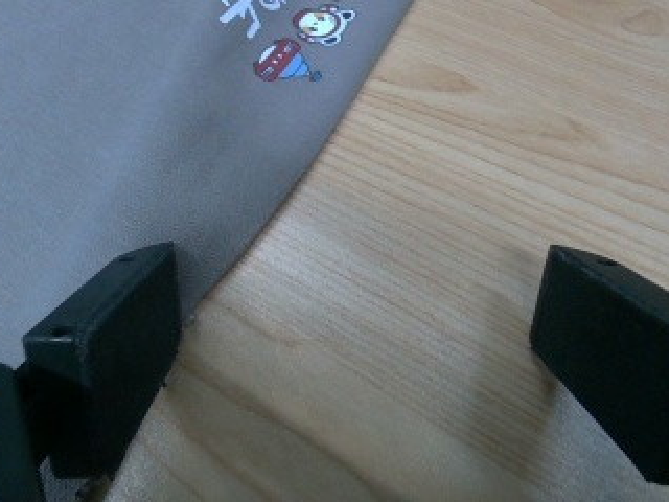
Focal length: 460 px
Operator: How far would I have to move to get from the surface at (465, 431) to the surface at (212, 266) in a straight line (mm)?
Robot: 67mm
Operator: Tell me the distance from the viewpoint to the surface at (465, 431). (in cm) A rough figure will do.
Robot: 9cm
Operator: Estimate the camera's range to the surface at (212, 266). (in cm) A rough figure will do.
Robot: 11cm
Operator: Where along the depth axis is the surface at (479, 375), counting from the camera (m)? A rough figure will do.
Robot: 0.10m
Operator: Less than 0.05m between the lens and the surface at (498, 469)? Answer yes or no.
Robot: No
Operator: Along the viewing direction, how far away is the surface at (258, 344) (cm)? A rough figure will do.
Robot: 10cm
